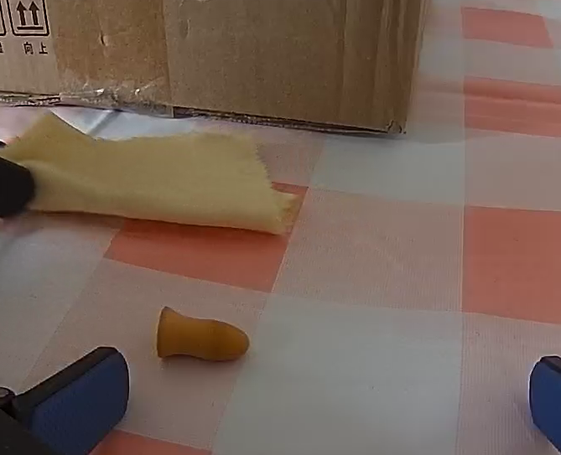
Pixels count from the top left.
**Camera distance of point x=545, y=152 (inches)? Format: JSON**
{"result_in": 9.5}

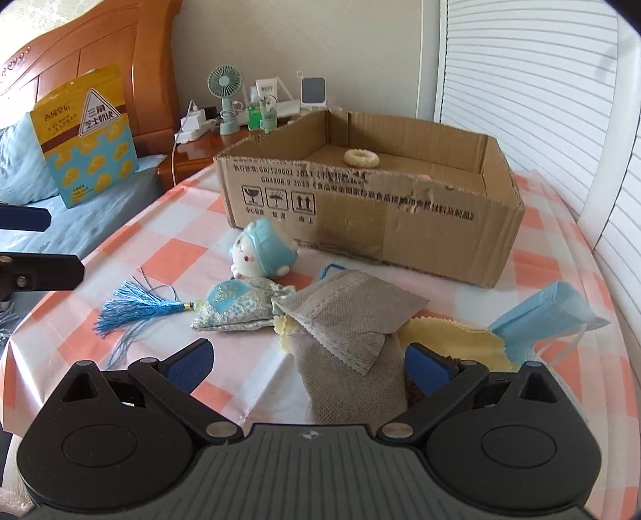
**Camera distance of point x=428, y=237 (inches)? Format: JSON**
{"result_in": 8.1}

